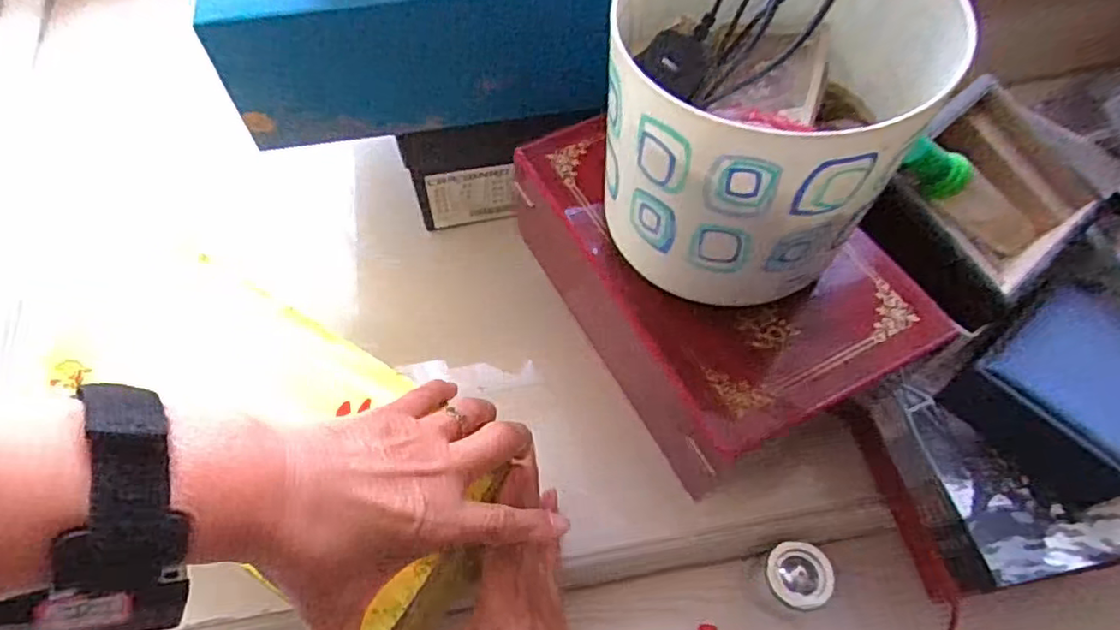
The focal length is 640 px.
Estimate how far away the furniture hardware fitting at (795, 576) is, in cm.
40.7
